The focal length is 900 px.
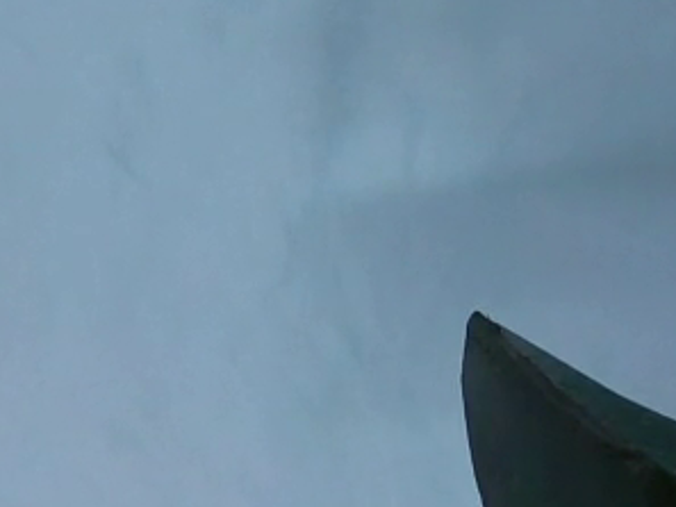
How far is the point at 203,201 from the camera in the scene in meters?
0.25

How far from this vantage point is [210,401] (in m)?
0.27

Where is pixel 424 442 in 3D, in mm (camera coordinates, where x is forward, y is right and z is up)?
(255, 23, -52)

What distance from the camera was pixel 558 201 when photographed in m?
0.23

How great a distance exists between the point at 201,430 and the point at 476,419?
14.2 centimetres

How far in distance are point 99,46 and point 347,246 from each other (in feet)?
0.29

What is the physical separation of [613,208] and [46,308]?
16.3 centimetres

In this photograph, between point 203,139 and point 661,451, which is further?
point 203,139

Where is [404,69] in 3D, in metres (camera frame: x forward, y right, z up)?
(0.228, 0.016, 0.046)

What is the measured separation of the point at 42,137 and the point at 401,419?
0.427ft

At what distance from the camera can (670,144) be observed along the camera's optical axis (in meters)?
0.22

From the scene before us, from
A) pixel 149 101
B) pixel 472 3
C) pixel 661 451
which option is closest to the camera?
pixel 661 451

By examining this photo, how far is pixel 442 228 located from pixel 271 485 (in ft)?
0.31

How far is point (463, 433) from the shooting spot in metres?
0.25

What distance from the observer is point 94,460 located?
0.28 m

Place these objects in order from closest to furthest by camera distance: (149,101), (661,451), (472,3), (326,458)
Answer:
1. (661,451)
2. (472,3)
3. (149,101)
4. (326,458)

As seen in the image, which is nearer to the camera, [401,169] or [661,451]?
[661,451]

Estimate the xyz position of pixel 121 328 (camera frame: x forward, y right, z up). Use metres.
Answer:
(0.264, -0.065, -0.022)

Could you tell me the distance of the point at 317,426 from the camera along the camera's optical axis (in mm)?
260

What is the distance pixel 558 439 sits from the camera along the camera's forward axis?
106mm

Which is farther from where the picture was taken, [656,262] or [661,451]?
[656,262]

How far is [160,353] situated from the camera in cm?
26.3

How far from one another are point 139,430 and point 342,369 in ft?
0.22
